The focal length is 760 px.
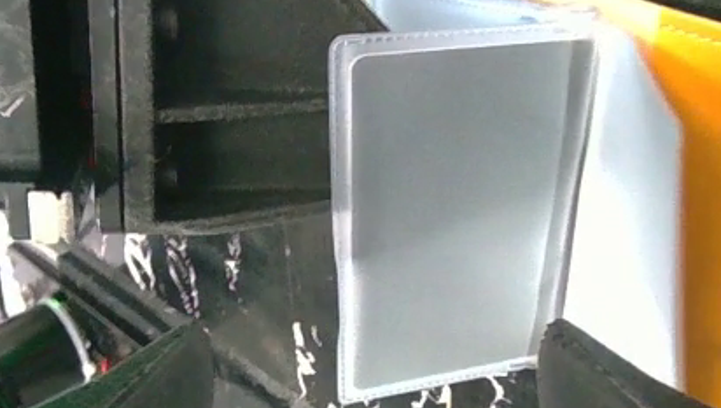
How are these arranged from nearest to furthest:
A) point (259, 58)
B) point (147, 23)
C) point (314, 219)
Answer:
point (147, 23)
point (259, 58)
point (314, 219)

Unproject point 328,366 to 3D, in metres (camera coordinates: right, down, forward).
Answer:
(-0.013, 0.068, 0.314)

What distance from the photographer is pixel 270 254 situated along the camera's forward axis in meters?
0.312

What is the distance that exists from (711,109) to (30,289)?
522mm

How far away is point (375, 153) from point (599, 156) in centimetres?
5.7

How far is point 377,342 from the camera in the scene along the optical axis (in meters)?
0.180

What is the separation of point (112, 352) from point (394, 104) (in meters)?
0.392

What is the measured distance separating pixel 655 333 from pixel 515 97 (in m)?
0.067

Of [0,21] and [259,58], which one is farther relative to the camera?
[259,58]

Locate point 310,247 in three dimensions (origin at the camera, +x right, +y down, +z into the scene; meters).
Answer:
(-0.019, 0.017, 0.289)

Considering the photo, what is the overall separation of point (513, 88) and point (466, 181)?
0.023 metres

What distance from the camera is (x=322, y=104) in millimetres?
156

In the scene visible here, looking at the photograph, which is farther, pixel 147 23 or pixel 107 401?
pixel 147 23

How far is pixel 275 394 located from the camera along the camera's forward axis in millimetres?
369

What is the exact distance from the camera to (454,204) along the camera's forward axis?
0.172 meters

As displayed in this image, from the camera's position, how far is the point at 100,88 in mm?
131

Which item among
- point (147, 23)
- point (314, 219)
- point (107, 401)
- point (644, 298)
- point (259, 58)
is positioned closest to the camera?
point (107, 401)

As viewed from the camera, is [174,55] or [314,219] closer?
[174,55]

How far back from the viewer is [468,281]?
0.183 m

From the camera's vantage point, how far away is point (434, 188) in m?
0.168

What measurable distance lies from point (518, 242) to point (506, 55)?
4.7 centimetres

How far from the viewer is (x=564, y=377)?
0.124 m

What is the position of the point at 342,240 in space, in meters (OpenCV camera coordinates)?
(-0.004, 0.008, 0.165)
